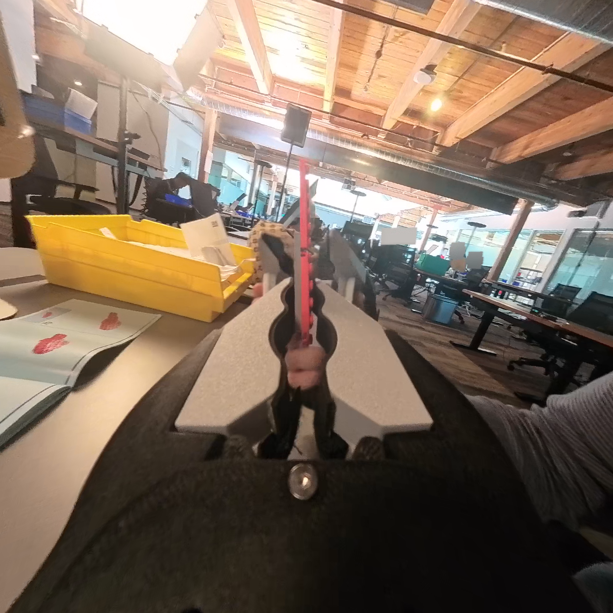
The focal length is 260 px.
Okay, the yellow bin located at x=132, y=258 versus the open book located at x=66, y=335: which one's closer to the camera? open book
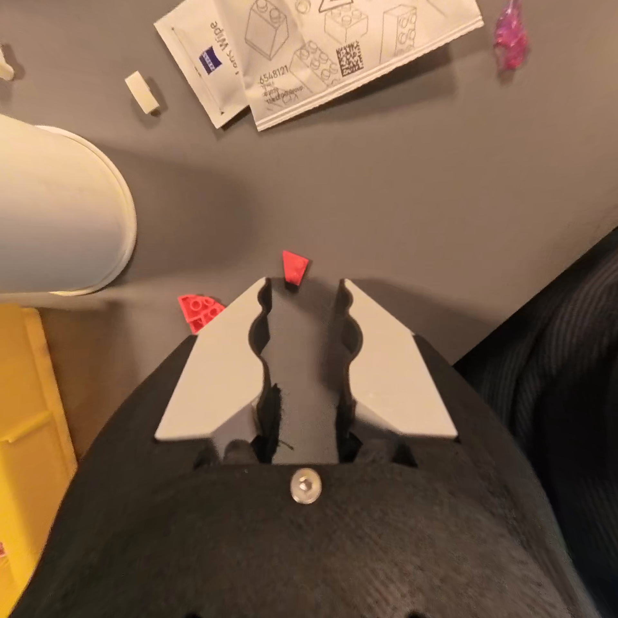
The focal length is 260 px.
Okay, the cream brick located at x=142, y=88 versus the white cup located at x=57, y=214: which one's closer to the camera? white cup
